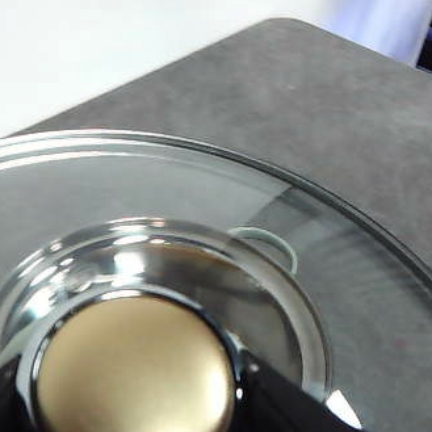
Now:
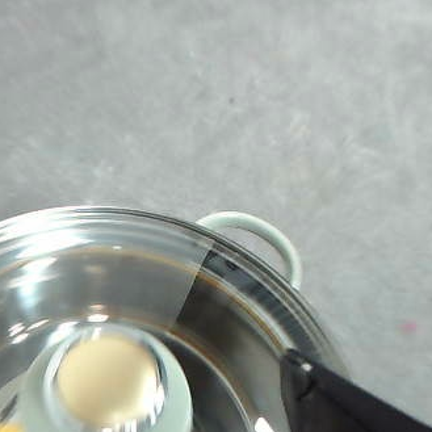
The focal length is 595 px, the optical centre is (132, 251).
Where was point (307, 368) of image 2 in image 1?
on the gripper
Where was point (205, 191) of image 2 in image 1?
hidden
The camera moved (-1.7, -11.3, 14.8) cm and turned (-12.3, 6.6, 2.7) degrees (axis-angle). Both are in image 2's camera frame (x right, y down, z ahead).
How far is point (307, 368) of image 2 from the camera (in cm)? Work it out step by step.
Match in image 1: it moves with the camera, so can't triangulate
Estimated depth ≈ 11.8 cm
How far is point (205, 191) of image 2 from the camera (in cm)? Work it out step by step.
Match in image 1: hidden, so can't triangulate
Estimated depth ≈ 51.6 cm
